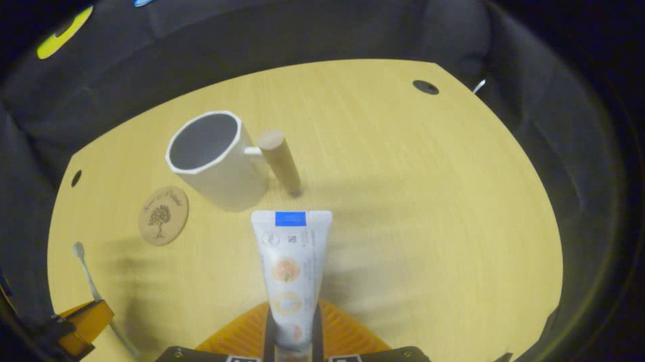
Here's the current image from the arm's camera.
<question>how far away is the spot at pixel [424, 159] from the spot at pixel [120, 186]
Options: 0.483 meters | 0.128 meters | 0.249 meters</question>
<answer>0.483 meters</answer>
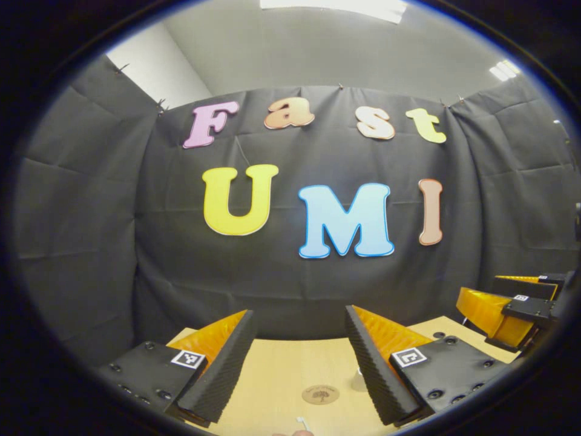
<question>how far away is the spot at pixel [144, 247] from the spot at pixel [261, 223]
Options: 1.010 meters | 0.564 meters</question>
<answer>0.564 meters</answer>
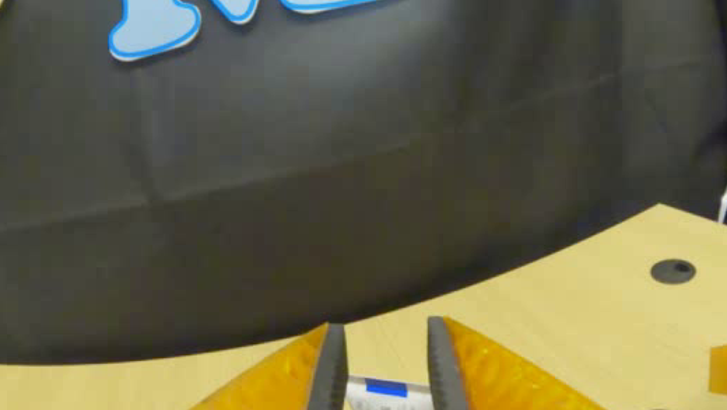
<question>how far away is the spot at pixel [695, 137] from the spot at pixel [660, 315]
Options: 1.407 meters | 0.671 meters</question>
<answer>0.671 meters</answer>
